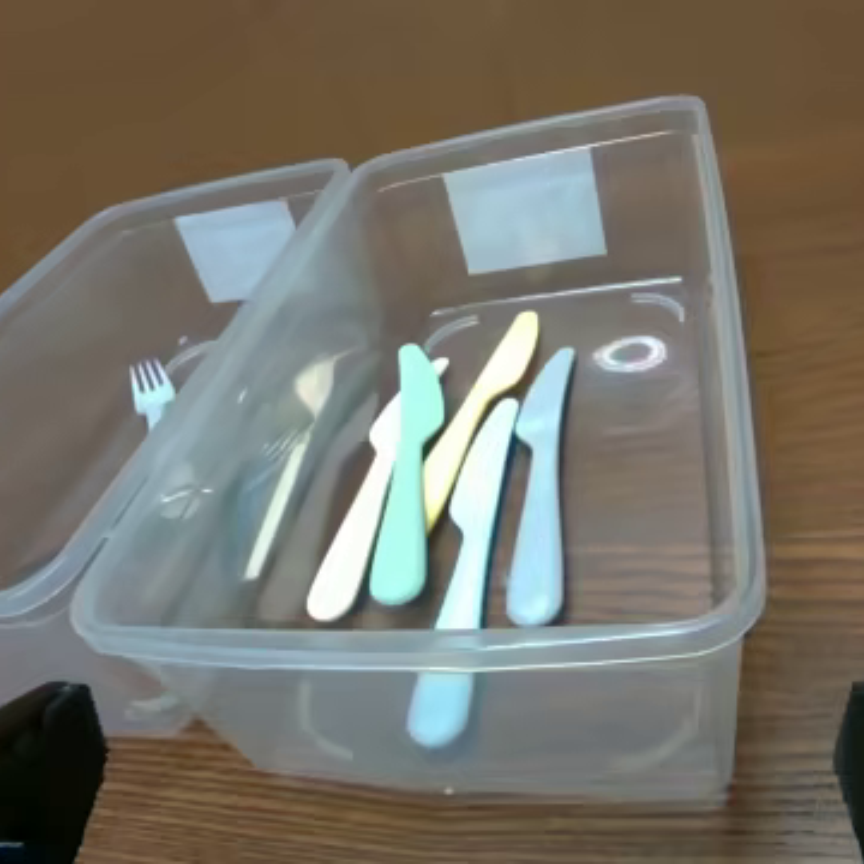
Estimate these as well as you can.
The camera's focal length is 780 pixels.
| the white utensil @ <481, 481> forward distance from tips along the gripper's axis | 9.1 in |
